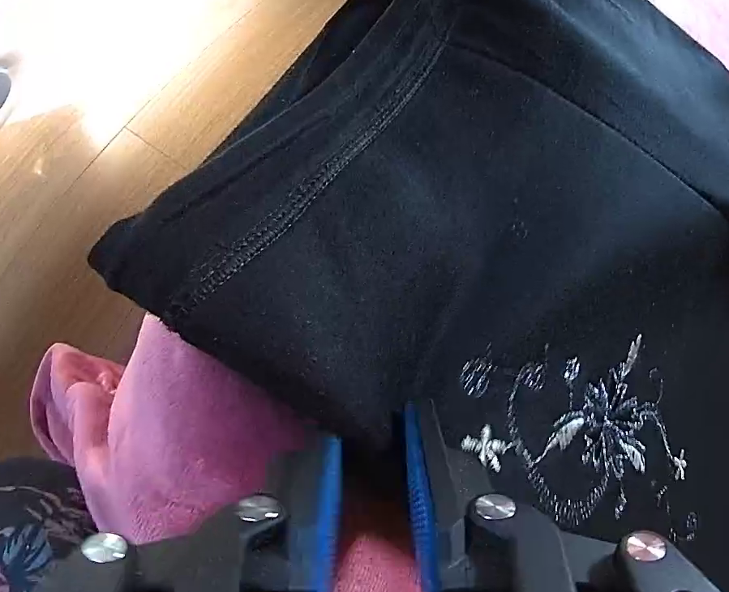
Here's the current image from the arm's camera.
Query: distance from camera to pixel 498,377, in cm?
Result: I'd say 14.6 centimetres.
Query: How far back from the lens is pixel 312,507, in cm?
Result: Around 8.0 centimetres.
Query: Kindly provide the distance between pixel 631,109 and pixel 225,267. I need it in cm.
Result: Close to 19.3 centimetres.
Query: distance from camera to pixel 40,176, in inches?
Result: Close to 20.2 inches.
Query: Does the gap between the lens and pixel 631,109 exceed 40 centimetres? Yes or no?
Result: No
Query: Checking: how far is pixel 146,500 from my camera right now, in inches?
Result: That's 4.2 inches.
